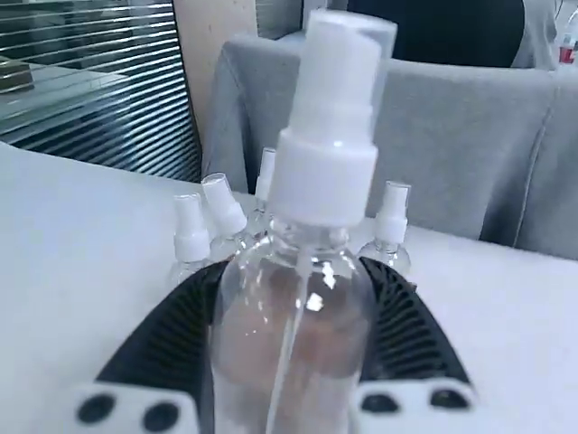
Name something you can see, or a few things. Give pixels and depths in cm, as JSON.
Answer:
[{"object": "bottle", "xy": [294, 298], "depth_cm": 10.0}]

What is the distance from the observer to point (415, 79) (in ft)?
1.48

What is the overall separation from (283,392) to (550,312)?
0.43 m

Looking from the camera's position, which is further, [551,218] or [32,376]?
[551,218]

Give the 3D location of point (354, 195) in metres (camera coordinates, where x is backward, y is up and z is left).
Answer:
(-0.096, 0.005, -0.014)

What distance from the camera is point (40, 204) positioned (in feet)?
1.74

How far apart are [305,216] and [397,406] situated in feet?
0.14

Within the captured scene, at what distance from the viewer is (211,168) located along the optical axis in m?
0.60

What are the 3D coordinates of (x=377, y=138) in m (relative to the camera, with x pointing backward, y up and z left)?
(-0.492, 0.095, -0.097)

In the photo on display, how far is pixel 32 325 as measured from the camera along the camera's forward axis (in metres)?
0.36

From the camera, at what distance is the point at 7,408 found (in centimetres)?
29.2

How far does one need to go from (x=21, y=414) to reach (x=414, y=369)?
322 mm

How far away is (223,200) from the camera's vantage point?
0.994ft

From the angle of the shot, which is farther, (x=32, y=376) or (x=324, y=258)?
(x=32, y=376)

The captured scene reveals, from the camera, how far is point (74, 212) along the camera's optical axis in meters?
0.52

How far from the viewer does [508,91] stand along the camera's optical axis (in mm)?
431

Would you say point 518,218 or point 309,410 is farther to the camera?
point 518,218

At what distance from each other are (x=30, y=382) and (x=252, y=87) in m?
0.40
